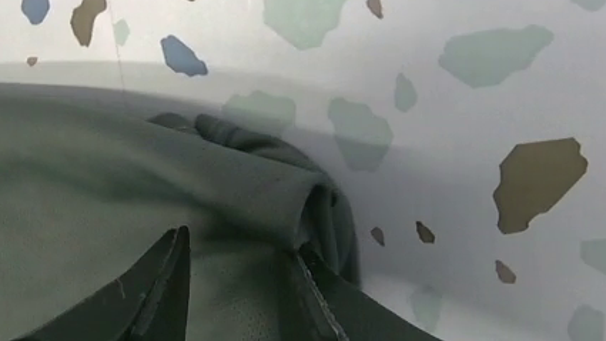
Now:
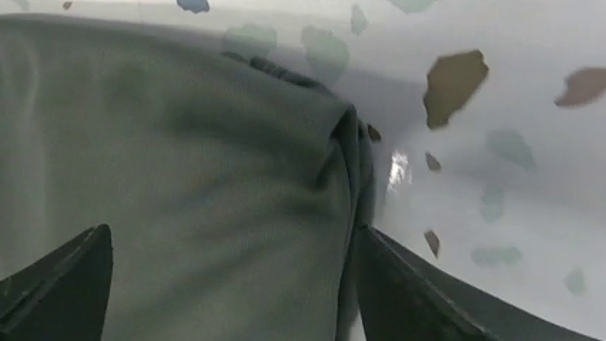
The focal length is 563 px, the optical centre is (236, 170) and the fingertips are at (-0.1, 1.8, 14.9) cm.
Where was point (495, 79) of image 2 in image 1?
[596, 175]
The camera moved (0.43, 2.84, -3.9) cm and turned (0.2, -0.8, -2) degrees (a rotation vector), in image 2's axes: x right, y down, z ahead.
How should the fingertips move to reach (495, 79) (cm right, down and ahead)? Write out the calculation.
In image 1: (596, 175)
Lens distortion: small
Corrected for the turn = (596, 175) rotated by (-0.2, 0.8, 2) degrees = (607, 190)
Parallax in x = 607 − 495 = 112 px
Pixels from centre = 607 − 236 = 371 px
Depth = (focal length × move right − pixels from centre × move ahead) ÷ parallax = (563 × 0.43 − 371 × (-3.9)) ÷ 112 = (242.09 − (-1446.9)) ÷ 112 = 1688.99 ÷ 112 = 15.1 cm
Right of the camera = (x − centre x) × depth ÷ focal length = (495 − 236) × 15.1 ÷ 563 = 6.9 cm
Down from the camera = (y − centre y) × depth ÷ focal length = (79 − 170) × 15.1 ÷ 563 = -2.4 cm
From the fingertips = (right, down, depth) − fingertips = (6.9, -2.4, 15.1) − (-0.1, 1.8, 14.9) = (7.0, -4.2, 0.2) cm
Between the fingers? no
